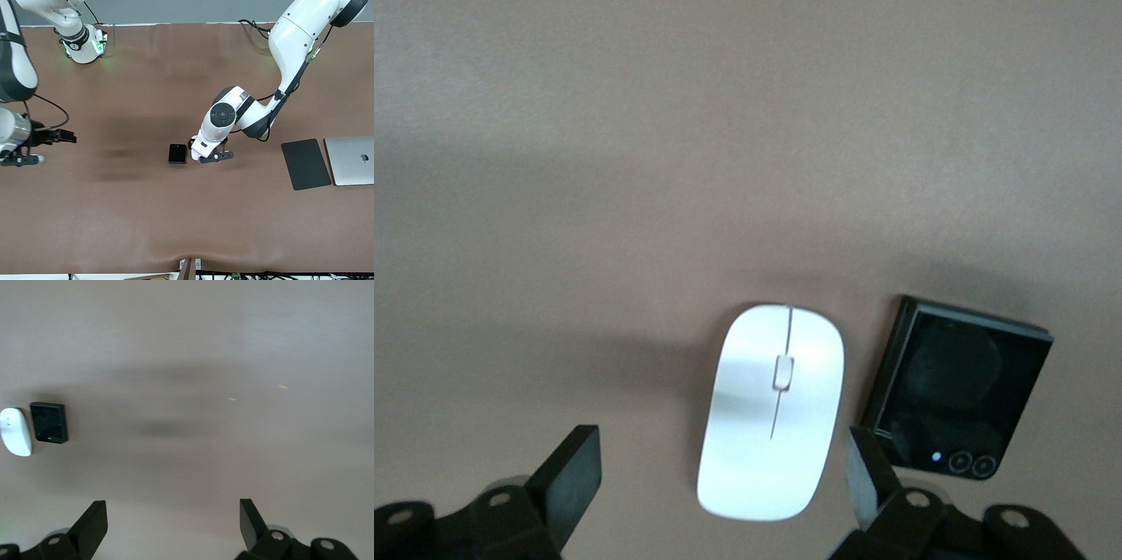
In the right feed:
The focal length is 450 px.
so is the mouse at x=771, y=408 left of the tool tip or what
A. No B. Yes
A
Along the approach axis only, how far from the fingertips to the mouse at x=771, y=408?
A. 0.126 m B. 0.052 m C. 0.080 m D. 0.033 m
D
